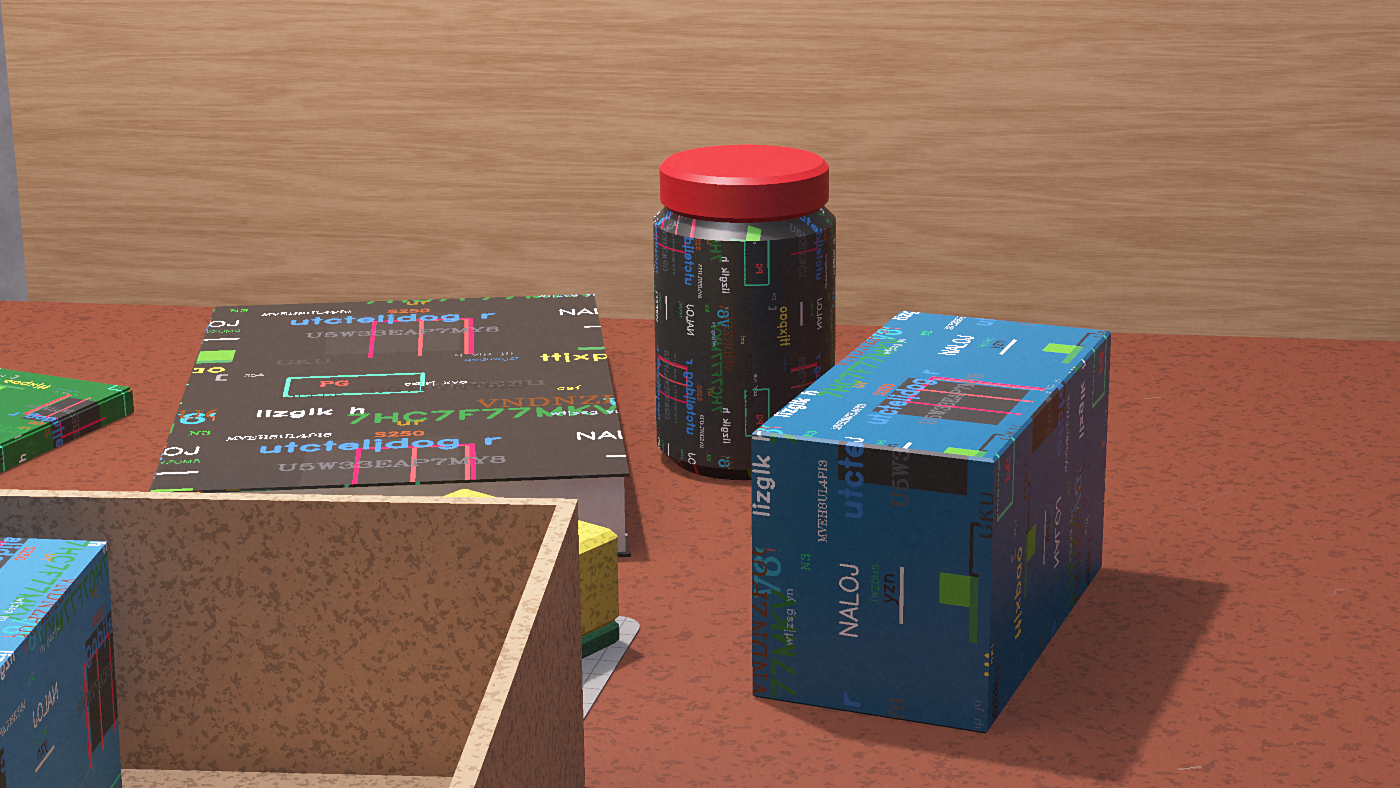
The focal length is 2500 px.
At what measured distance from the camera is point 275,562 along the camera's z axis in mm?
605

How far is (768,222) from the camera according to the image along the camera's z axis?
31.97 inches

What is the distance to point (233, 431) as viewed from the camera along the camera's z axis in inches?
31.76

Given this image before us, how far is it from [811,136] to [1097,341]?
0.419 metres

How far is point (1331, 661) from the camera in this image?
0.690 metres

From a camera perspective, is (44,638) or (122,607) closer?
(44,638)

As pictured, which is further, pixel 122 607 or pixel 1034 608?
pixel 1034 608

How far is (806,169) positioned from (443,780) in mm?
280

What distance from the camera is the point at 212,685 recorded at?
24.25 inches

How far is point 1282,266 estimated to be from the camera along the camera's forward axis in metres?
1.113

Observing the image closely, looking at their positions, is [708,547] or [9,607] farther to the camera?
[708,547]

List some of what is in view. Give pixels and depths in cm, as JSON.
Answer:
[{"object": "book", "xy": [404, 403], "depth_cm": 83.4}, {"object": "box", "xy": [928, 517], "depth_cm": 63.6}]

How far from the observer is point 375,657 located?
61.0cm

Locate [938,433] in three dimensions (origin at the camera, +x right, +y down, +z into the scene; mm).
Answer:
(62, 10, 645)

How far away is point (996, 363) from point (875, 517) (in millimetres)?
84

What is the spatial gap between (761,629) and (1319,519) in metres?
0.226

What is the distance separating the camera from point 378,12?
1137 millimetres

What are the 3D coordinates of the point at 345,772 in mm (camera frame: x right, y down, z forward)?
(-88, 94, 620)
